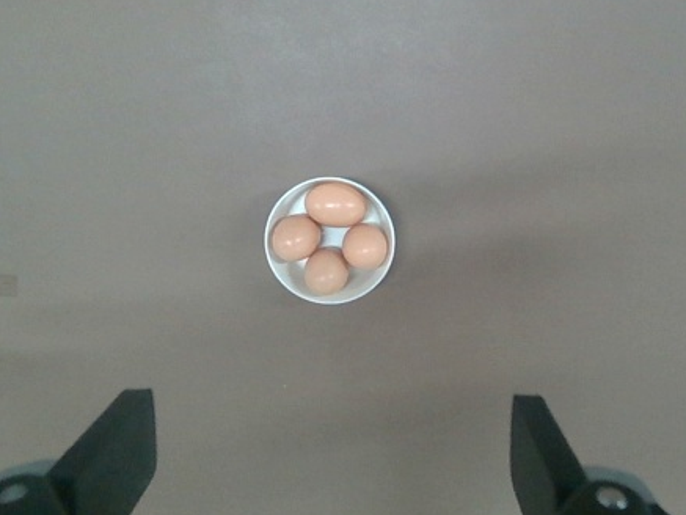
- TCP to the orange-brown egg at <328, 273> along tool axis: 0.38 meters
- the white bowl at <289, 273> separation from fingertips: 0.41 meters
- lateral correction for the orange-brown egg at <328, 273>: left
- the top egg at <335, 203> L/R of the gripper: left
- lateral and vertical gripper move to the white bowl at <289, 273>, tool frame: 0.07 meters to the left, 0.07 meters down
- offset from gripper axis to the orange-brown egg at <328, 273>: 0.03 meters to the left, 0.06 meters down
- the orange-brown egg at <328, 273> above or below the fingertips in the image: above
